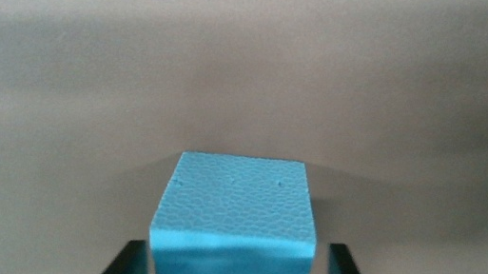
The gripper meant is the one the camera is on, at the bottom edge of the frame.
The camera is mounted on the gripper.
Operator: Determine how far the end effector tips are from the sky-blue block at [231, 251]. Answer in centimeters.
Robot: approx 4 centimeters
